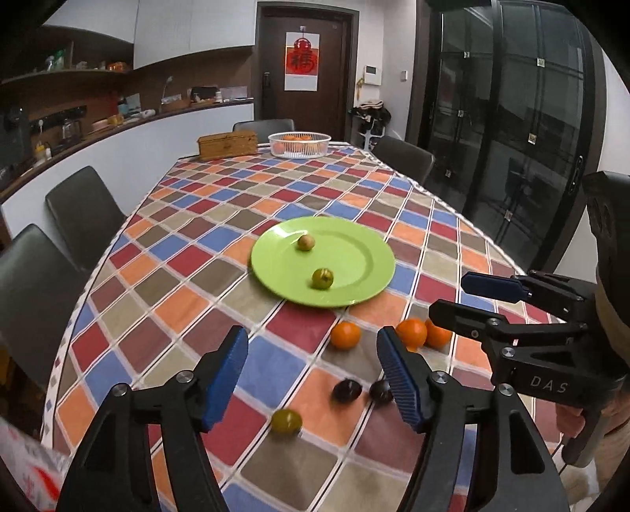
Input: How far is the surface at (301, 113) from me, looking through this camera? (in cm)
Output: approximately 211.4 centimetres
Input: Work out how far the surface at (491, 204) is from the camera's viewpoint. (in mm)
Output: approximately 1186 millimetres
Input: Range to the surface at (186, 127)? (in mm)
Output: approximately 1519 millimetres
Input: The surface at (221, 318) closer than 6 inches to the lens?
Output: no
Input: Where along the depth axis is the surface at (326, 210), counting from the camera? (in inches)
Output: approximately 20.6 inches
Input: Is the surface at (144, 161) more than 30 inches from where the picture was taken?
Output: yes
